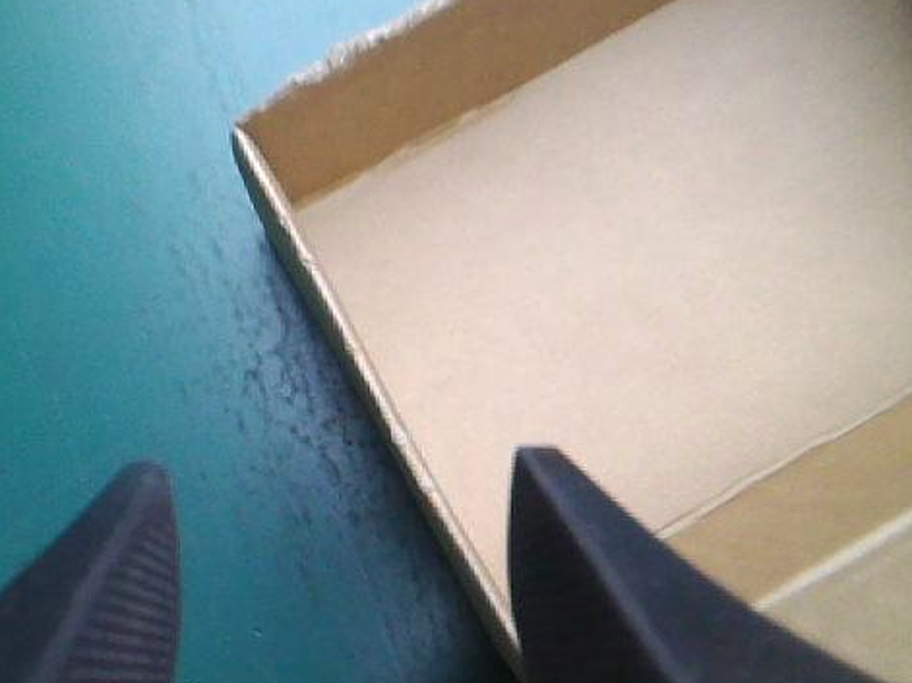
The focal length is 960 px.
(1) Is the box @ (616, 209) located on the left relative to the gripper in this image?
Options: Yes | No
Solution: No
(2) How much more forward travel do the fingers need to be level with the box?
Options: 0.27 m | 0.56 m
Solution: 0.27 m
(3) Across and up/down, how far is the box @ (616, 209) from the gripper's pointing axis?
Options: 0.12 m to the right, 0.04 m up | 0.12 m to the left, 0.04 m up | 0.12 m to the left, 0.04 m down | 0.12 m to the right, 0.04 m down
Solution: 0.12 m to the right, 0.04 m down
